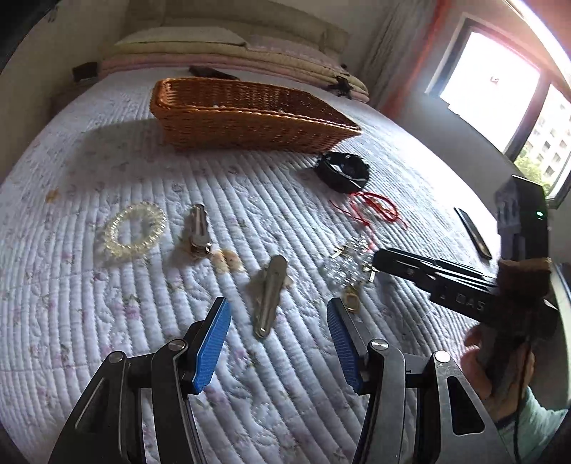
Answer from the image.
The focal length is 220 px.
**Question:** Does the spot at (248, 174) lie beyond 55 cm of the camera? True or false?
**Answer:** False

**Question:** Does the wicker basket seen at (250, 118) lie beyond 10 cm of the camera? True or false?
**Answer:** True

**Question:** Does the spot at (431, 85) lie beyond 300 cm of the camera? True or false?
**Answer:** False

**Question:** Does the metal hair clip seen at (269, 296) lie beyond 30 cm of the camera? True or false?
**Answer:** False

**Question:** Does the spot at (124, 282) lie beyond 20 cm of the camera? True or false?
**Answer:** False

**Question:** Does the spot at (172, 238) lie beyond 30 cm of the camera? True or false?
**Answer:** False

